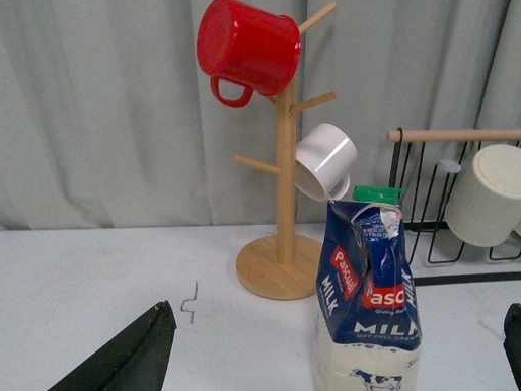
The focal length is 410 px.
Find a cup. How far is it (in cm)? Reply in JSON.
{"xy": [248, 47], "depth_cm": 33.4}
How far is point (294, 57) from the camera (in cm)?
35.9
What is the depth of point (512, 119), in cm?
53.5
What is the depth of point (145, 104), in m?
0.479
